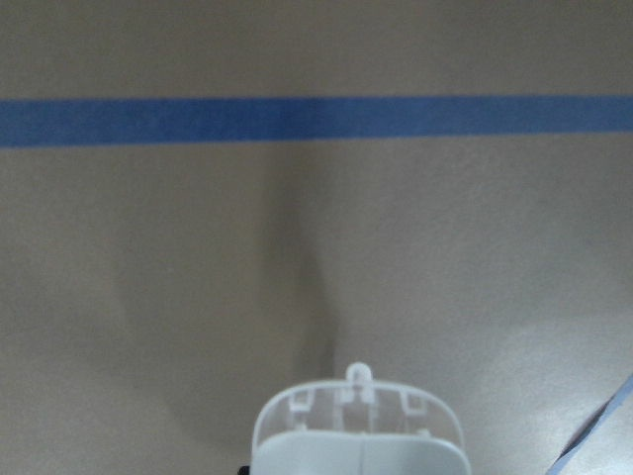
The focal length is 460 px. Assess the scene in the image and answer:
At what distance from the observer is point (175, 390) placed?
16.8 cm

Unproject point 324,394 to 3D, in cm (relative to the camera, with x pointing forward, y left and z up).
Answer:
(13.2, -0.2, -4.4)

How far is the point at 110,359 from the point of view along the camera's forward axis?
0.503 ft

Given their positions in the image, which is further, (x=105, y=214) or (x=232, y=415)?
(x=232, y=415)

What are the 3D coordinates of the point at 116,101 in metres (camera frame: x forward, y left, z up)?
(0.102, 0.044, 0.031)

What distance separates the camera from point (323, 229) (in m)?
0.133

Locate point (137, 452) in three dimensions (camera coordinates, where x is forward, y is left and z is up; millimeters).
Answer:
(188, 73, -88)

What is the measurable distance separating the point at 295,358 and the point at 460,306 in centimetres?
6.3

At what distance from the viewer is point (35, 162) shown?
0.107 metres

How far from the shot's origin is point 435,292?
0.161m

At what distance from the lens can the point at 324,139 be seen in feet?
0.383

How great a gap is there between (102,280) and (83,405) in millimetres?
61

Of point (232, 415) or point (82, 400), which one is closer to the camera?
point (82, 400)

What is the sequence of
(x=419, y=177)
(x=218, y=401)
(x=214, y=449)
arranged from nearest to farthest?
(x=419, y=177) → (x=218, y=401) → (x=214, y=449)

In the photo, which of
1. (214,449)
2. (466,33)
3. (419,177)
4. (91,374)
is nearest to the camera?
(466,33)

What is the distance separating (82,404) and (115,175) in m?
0.097

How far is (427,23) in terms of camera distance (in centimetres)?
10.2

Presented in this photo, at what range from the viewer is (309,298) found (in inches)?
5.87

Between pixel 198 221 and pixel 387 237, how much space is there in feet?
0.185

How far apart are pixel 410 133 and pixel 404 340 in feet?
0.279

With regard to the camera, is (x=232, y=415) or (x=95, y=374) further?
(x=232, y=415)

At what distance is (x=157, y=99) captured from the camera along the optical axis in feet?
0.338

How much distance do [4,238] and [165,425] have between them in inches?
3.86
